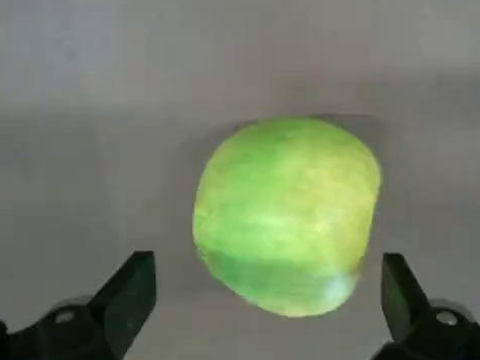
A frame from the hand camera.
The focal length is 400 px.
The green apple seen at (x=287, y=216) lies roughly 1.2 in from the fingertips.
